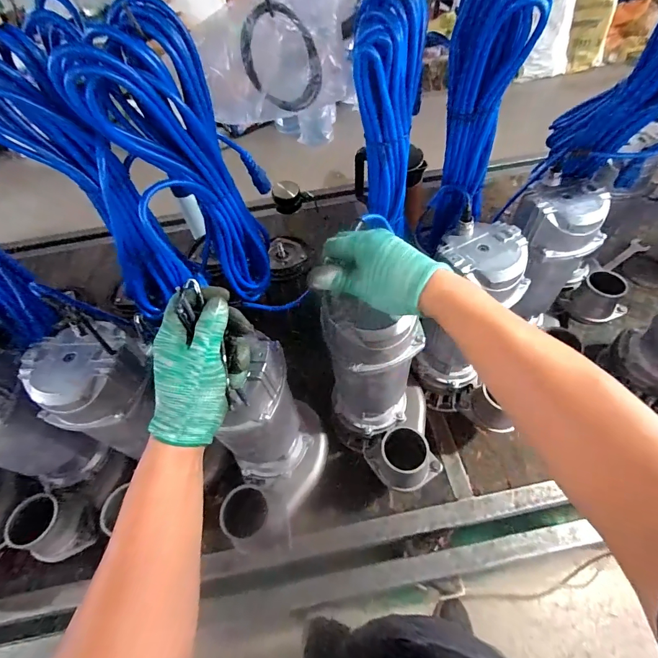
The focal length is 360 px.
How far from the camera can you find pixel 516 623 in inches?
49.53

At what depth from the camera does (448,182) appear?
19.32 inches

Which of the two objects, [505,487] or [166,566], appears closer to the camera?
[166,566]

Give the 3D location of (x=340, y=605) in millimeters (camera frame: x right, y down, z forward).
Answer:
(22, 484, 662)

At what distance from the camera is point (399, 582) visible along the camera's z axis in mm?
655

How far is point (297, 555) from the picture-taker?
682mm

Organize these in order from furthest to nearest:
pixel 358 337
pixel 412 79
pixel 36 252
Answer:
pixel 36 252, pixel 358 337, pixel 412 79

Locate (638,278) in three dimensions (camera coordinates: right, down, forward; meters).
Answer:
(0.811, -0.135, 0.926)

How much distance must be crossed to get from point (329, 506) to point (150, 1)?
755 mm

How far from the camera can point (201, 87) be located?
352mm

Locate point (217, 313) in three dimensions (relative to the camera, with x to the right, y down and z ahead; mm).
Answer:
(-106, -16, 347)

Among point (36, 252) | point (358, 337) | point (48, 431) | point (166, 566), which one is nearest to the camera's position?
point (166, 566)

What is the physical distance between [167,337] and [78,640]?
232 millimetres

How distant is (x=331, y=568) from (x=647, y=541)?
0.56 meters

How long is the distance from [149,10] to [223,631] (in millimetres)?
832

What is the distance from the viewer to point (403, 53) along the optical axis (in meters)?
0.33

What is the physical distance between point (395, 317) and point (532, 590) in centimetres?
134.4

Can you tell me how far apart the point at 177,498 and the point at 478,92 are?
0.51m

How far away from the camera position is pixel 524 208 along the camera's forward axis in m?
0.55

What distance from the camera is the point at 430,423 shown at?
75.5 cm

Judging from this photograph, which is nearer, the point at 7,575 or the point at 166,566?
the point at 166,566

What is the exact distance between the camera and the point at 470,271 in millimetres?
471

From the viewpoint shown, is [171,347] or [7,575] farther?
[7,575]
